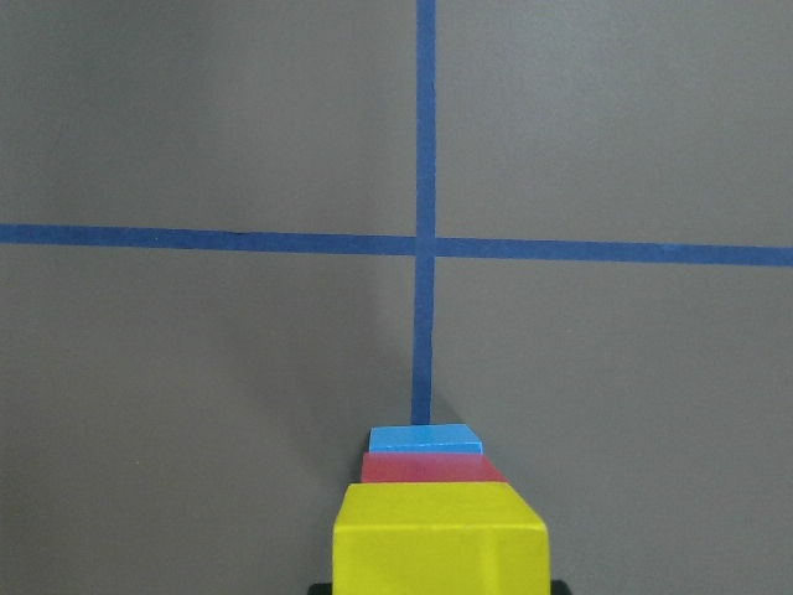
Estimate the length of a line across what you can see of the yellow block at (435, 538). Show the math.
Actual span ≈ 5.4 cm
Edges: (333, 538), (547, 538)
Span in the image = 547 - 333 = 214 px
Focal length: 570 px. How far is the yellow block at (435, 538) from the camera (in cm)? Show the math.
Distance = focal length × actual span / span in the image = 570 × 5.4 / 214 = 14.4 cm
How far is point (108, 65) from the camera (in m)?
0.297
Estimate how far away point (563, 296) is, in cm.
29.5
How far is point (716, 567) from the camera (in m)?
0.290
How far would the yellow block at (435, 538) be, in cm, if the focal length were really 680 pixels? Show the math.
Distance = focal length × actual span / span in the image = 680 × 5.4 / 214 = 17.2 cm
